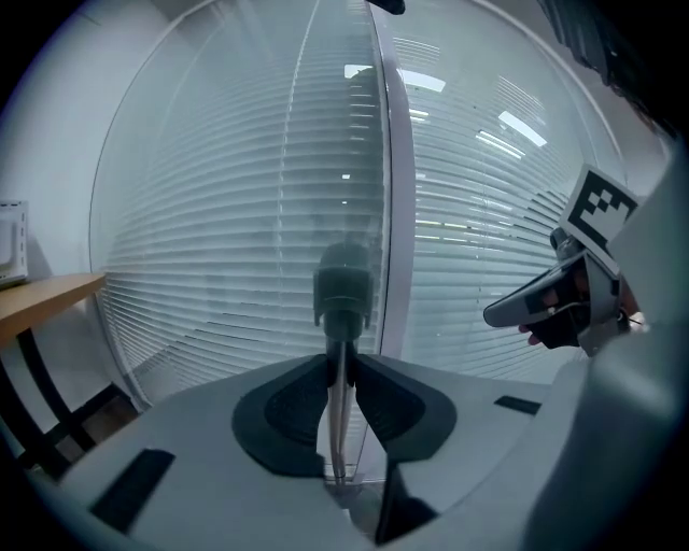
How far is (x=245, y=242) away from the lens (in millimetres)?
241

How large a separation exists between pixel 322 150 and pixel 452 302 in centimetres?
34.1

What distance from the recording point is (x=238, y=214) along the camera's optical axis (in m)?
0.23

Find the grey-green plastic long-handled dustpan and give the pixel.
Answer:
[345, 287]

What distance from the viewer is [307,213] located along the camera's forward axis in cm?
23.5

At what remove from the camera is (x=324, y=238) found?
0.785 feet

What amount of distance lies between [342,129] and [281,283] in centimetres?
27.3

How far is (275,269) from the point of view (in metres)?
0.25

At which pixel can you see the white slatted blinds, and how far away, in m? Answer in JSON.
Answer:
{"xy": [226, 214], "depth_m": 0.232}

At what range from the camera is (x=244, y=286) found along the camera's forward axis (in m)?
0.25

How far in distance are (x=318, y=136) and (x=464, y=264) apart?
33.2 centimetres

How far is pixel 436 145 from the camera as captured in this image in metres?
0.22

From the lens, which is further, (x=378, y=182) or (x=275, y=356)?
(x=275, y=356)

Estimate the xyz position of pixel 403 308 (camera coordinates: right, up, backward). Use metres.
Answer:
(0.092, -0.050, -0.236)

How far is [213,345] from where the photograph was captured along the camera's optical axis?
0.875 feet

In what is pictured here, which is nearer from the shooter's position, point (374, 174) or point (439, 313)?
point (374, 174)

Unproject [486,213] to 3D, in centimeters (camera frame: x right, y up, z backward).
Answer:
(26.8, 11.7, -23.5)

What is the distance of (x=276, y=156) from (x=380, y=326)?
32.4 centimetres
